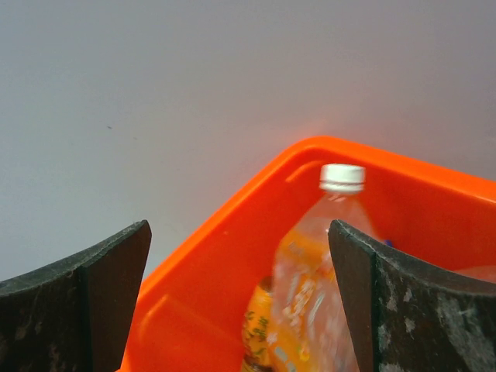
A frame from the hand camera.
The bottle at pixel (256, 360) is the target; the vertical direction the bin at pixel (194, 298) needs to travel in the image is down.
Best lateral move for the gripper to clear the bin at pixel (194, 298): right.
